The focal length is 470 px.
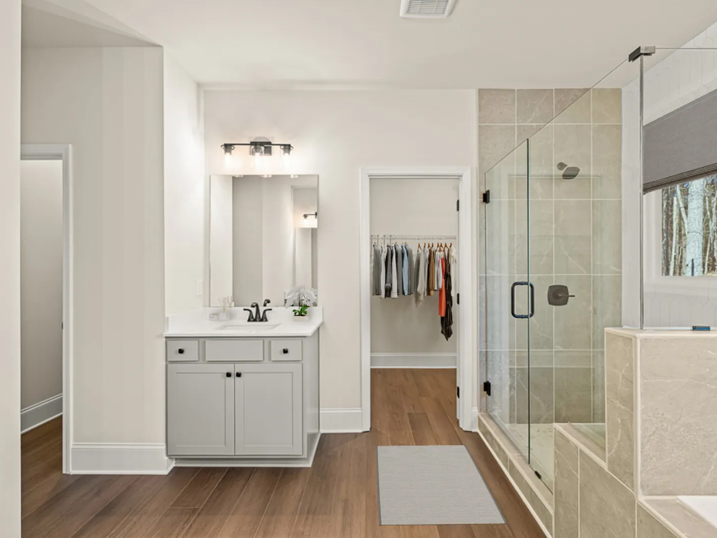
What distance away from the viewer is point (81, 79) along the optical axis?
3.03 meters

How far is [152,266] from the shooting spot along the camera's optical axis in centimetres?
302

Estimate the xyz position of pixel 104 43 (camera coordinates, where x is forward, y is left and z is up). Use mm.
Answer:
(2959, 1577, 1402)

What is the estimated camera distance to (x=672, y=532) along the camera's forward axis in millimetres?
1274

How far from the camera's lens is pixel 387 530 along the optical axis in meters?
2.30

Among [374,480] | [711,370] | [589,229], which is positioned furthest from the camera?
[374,480]

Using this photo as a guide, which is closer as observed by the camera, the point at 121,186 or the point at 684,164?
the point at 684,164

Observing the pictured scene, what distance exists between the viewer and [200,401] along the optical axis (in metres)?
3.02

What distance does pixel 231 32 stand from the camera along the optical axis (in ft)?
9.12

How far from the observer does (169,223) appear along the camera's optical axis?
3.07 m

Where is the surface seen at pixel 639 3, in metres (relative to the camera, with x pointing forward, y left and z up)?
(2.41, -1.46, 1.37)

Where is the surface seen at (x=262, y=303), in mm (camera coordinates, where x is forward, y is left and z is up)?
(3691, 749, -272)

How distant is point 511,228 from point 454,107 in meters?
1.21

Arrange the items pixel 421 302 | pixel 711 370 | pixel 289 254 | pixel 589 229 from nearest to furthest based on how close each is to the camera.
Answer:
1. pixel 711 370
2. pixel 589 229
3. pixel 289 254
4. pixel 421 302

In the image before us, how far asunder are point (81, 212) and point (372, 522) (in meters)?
2.54

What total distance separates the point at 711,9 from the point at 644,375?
2.19 m

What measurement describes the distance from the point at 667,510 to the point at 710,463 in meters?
0.21

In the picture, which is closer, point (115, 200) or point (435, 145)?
point (115, 200)

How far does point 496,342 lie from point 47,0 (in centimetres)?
338

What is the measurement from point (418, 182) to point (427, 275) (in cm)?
117

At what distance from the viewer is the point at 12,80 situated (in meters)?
1.59

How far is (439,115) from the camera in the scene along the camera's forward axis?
3.69 meters

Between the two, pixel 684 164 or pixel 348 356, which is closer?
pixel 684 164
